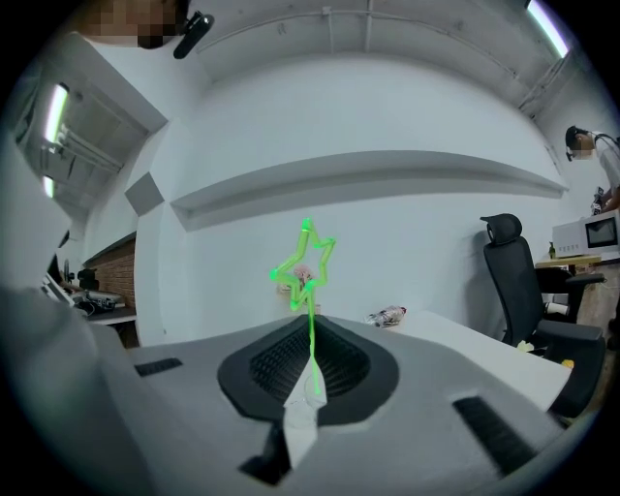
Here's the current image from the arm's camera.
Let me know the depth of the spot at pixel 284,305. 652 mm
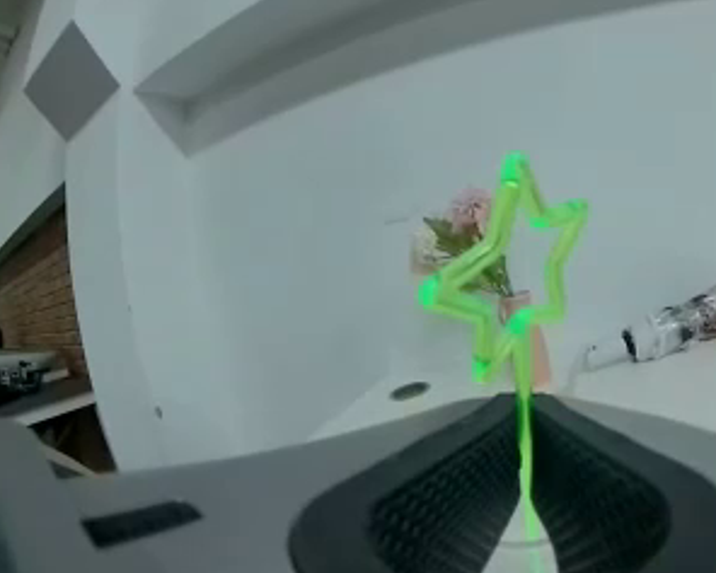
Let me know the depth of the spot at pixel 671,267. 431 mm
